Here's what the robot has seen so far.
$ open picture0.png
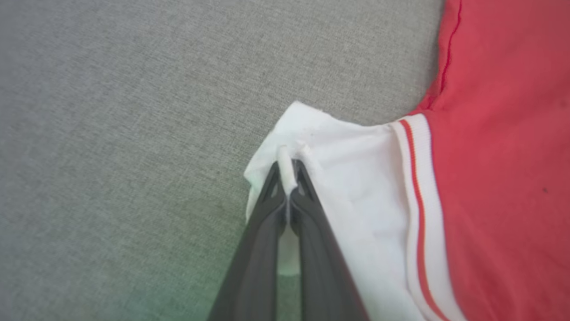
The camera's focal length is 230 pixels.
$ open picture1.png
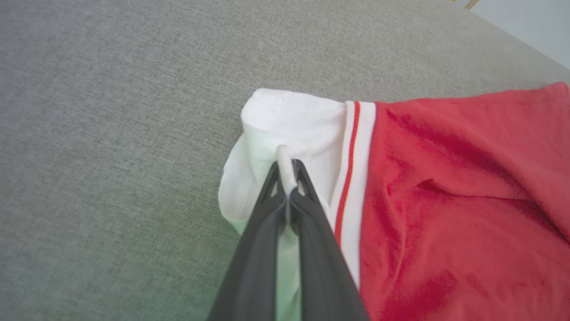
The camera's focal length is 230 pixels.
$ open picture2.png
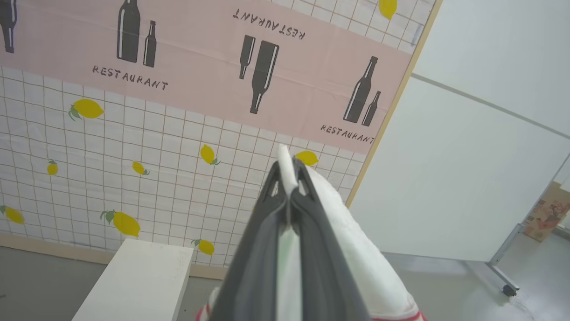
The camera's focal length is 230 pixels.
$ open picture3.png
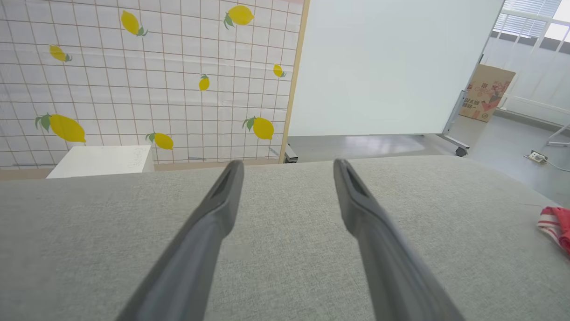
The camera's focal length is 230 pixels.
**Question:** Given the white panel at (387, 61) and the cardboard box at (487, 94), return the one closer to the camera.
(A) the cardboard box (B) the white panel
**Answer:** B

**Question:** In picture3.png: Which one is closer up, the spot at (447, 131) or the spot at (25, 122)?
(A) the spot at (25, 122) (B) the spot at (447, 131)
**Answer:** A

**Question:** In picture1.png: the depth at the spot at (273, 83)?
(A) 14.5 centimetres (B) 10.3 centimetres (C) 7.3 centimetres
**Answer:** A

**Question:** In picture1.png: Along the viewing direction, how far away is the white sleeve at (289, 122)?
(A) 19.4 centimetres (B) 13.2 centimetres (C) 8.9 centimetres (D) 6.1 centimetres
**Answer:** B

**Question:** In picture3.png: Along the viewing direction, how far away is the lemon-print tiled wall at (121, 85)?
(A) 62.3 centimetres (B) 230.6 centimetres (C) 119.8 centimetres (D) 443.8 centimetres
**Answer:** A

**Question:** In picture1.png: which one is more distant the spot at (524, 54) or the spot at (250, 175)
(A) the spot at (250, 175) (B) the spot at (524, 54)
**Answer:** B

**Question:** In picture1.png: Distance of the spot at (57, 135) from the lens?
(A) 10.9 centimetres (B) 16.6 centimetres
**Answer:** A

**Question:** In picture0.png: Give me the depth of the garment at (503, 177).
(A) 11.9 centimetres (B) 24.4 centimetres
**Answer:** A

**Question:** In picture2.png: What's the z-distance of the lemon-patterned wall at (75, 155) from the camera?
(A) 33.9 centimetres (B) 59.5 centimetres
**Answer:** B

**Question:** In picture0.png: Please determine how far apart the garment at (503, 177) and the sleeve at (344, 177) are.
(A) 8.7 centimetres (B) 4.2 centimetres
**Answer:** A

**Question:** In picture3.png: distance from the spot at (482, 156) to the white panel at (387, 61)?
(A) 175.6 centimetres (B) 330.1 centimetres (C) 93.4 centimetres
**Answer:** C

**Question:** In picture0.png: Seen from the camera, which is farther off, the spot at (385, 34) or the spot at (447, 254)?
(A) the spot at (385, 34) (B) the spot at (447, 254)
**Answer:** A

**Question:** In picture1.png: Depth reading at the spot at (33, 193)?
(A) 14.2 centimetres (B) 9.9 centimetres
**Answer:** B

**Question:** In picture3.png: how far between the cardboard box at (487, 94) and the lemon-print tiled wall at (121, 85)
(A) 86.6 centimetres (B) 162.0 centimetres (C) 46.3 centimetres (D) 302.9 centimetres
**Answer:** D

